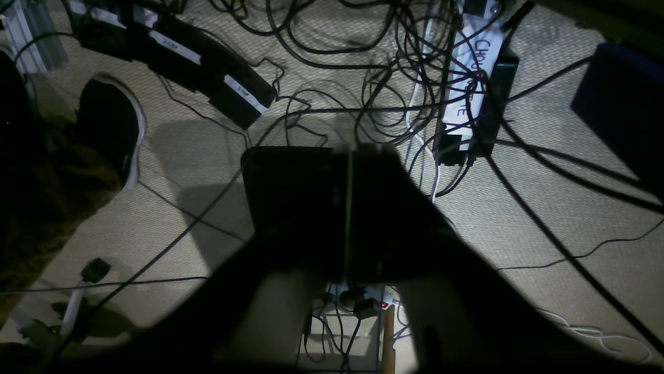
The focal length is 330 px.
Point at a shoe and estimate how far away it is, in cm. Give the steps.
Pixel: (109, 116)
Edge pixels: (76, 126), (143, 138)
Span in pixels = sqrt((143 - 76)^2 + (138 - 126)^2) = 68 px
Actual span ≈ 15.5 cm
Depth = focal length * actual span / span in pixels = 330 * 15.5 / 68 = 75.2 cm
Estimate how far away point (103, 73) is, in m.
0.73
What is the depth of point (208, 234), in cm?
100.4
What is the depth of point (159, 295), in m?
1.23
